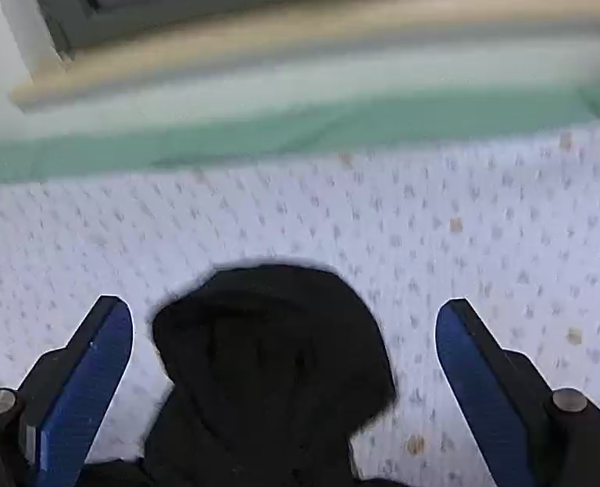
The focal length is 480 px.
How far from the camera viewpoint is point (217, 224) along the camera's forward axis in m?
0.734

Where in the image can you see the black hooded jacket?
[273,439]

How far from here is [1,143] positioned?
0.885 meters

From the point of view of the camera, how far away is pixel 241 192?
75.6 cm

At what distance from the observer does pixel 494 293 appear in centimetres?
56.9

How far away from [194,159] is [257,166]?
12.3 cm

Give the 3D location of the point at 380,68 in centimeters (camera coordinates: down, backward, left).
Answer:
(-27.0, -70.2, -12.7)

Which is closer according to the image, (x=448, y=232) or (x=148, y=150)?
(x=448, y=232)

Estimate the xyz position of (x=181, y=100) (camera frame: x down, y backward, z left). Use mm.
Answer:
(-244, -781, 204)

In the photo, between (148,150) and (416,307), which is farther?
(148,150)

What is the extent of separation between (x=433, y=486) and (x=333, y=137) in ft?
1.763

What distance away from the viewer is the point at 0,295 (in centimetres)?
73.9

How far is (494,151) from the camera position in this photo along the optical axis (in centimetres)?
66.6

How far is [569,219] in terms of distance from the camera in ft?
1.888

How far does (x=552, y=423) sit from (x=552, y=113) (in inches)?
29.12

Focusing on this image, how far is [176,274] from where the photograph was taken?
701 mm
